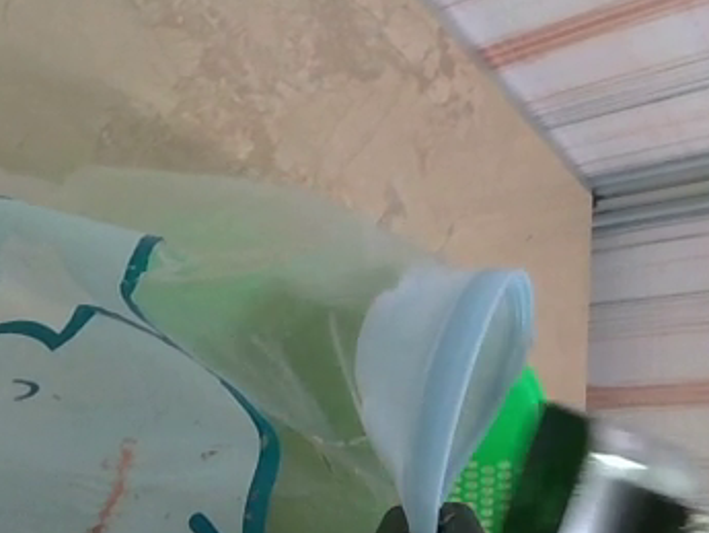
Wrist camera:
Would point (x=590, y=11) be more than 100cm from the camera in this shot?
No.

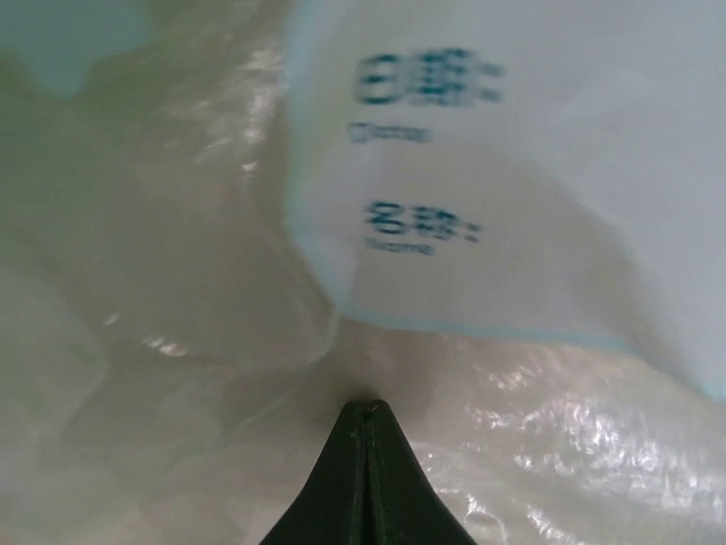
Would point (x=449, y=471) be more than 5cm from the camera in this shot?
Yes.

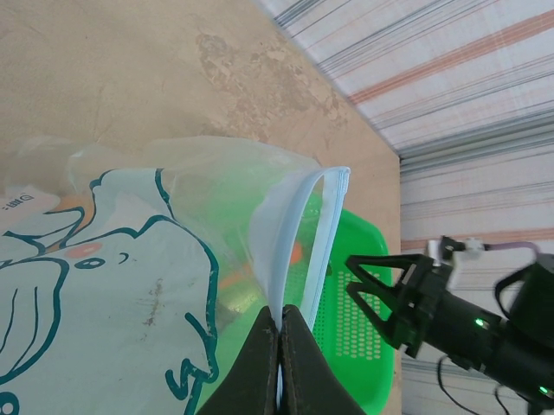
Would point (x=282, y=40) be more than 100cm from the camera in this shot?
No.

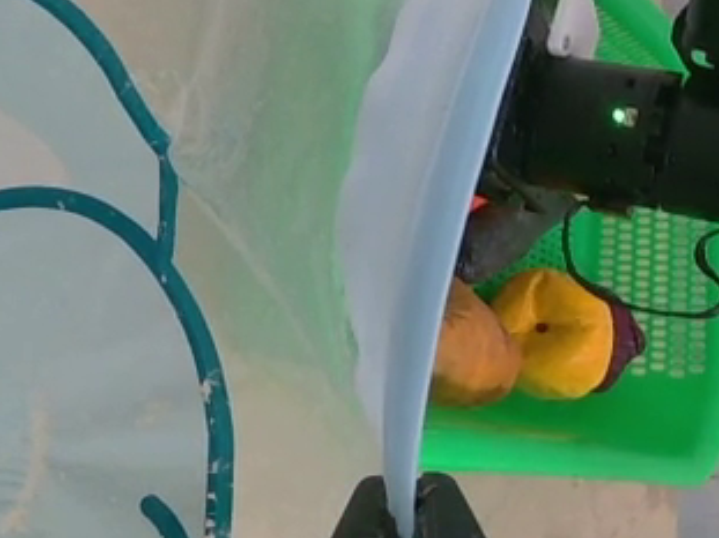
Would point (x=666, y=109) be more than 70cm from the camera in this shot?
No.

